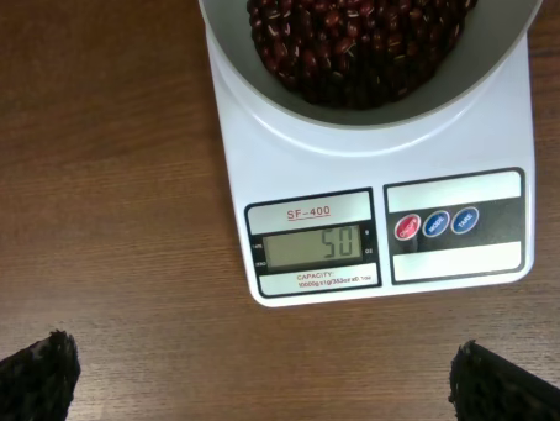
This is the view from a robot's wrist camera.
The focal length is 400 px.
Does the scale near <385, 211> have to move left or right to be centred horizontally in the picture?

left

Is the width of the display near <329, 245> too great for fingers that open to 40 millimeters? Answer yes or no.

no

